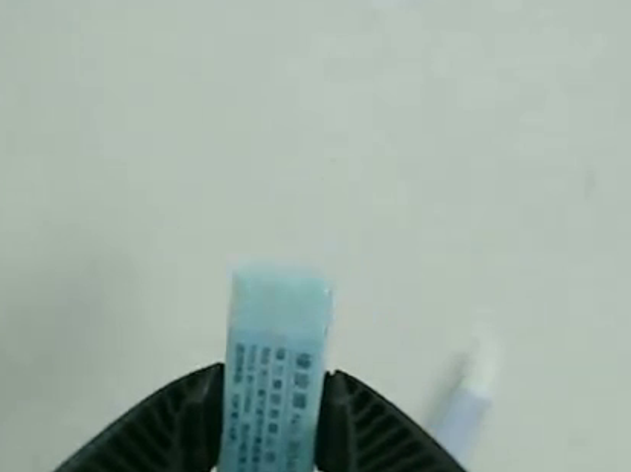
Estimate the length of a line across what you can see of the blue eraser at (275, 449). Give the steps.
Real size ≈ 1.8 cm
Opposite edges: (222, 444), (313, 454)
Size in the image = √((313 − 222)² + (454 − 444)²) = 92 px
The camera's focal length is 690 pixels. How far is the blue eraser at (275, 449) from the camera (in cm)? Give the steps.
Distance from the camera = focal length × real size / size in the image = 690 × 1.8 / 92 = 13.5 cm
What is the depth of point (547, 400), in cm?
25.5
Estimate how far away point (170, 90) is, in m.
0.246
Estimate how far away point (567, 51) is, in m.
0.263
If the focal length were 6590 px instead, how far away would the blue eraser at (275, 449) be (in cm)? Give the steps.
Distance from the camera = focal length × real size / size in the image = 6590 × 1.8 / 92 = 128.9 cm
